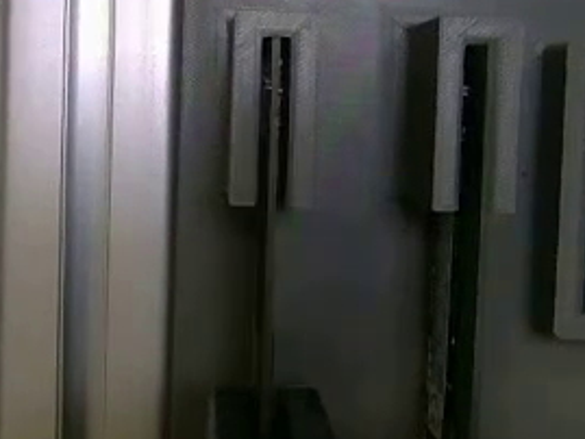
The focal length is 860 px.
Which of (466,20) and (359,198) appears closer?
(466,20)

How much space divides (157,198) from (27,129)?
1.23 inches

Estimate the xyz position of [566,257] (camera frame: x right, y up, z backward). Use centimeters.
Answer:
(5.2, -0.7, -17.3)

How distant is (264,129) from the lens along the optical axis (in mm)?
153

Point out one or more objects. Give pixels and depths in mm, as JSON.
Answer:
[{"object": "ram", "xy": [264, 270], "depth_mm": 174}, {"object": "flat grey holder plate", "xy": [357, 270], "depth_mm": 179}]

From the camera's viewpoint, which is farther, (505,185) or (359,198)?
(359,198)

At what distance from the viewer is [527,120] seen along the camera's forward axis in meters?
0.178

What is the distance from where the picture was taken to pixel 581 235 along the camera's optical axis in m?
0.172

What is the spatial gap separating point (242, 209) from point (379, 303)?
0.034 metres

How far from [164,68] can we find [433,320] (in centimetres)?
7.5

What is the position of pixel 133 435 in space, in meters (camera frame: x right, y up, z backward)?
(-0.034, -0.046, -0.184)

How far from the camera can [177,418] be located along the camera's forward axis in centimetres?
18.1

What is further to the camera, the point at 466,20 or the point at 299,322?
the point at 299,322

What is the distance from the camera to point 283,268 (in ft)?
0.580

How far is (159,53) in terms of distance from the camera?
0.176 metres

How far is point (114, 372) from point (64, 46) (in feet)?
0.230

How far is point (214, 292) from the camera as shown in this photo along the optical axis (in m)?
0.178

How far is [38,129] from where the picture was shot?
0.577 ft
